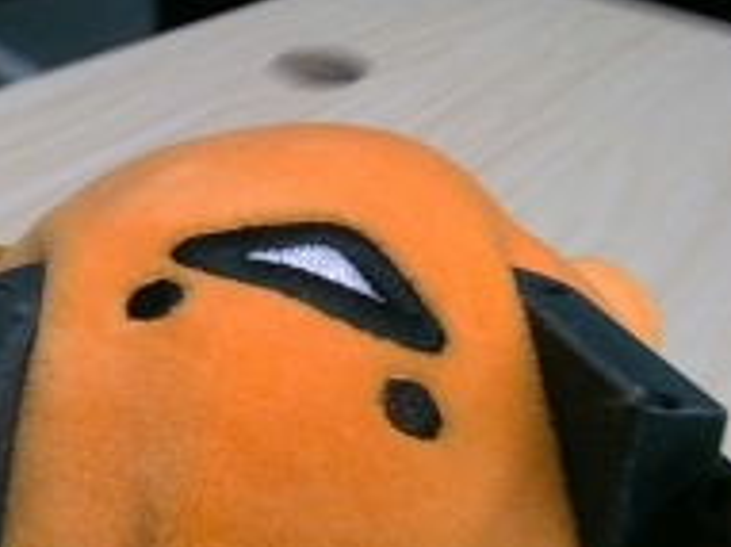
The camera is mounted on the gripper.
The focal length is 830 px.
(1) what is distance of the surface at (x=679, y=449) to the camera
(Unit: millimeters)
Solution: 73 millimeters
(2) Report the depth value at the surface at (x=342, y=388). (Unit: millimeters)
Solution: 76 millimeters
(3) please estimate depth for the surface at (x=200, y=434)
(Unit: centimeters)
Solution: 7.0 centimeters
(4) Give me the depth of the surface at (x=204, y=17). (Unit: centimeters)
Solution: 149.4 centimeters
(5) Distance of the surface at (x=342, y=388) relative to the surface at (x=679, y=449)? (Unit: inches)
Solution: 1.1 inches
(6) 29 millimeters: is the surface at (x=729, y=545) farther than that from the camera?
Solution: yes
